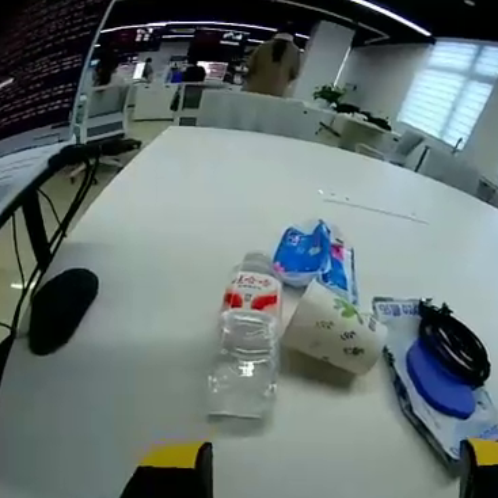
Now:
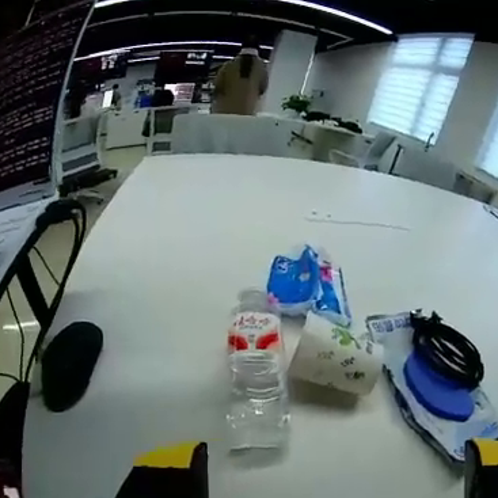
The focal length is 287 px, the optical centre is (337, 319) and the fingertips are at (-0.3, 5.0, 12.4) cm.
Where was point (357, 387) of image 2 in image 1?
[355, 365]
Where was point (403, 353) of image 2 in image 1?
[408, 339]
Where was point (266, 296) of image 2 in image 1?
[272, 263]
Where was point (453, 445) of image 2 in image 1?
[450, 443]
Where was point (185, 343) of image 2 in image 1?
[181, 302]
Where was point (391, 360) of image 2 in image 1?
[394, 343]
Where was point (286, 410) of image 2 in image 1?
[275, 379]
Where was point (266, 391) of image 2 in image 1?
[255, 353]
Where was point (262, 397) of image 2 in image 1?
[250, 358]
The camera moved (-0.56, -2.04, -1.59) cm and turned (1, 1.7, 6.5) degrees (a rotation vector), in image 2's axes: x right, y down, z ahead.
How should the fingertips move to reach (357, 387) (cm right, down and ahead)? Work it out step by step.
In image 1: (355, 365)
Lens distortion: small
With the camera's turn undone = (355, 365) rotated by (-1, -1.7, -6.5) degrees = (352, 368)
Parallax in y = 368 - 387 = -19 px
Pixels from centre = 368 - 319 = 49 px
Depth = (focal length * move down - pixels from centre * move ahead) / parallax = (287 * (-2.04) - 49 * (-1.59)) / (-19) = (-585.48 - (-77.91)) / (-19) = -507.57 / (-19) = 26.7 cm
Right of the camera: about 1.9 cm
Down from the camera: about 6.5 cm
Offset = (right, down, depth) - fingertips = (1.9, 6.5, 26.7) - (-0.3, 5.0, 12.4) = (2.2, 1.5, 14.3) cm
Would the fingertips close on that exact spot? no
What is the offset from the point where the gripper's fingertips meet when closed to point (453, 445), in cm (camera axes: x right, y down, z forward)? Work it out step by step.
In image 1: (450, 443)
Lens distortion: too large to triangulate
Depth: about 24.9 cm
Right of the camera: about 11.6 cm
Down from the camera: about 12.6 cm
Offset = (right, down, depth) - fingertips = (11.6, 12.6, 24.9) - (-0.3, 5.0, 12.4) = (11.9, 7.6, 12.5) cm
Would the fingertips close on that exact spot? no
